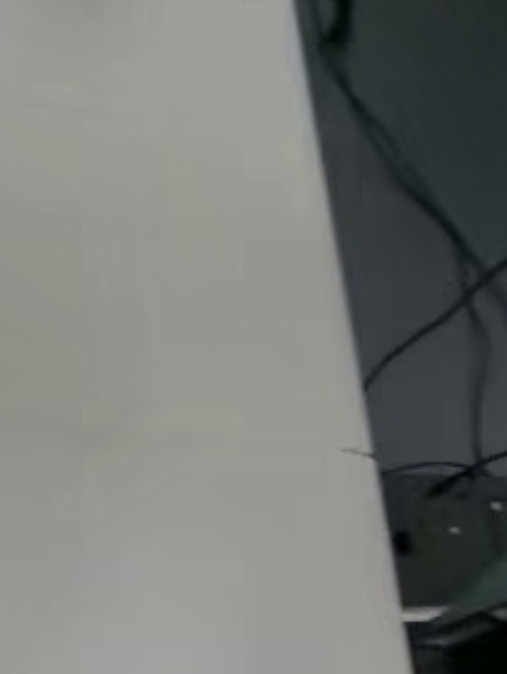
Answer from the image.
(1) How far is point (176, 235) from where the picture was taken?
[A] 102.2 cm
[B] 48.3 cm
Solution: B
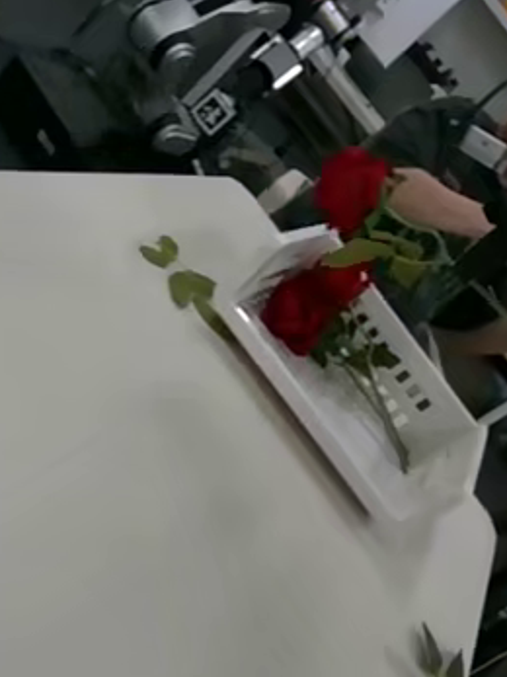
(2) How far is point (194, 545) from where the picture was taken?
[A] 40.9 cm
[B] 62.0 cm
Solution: B
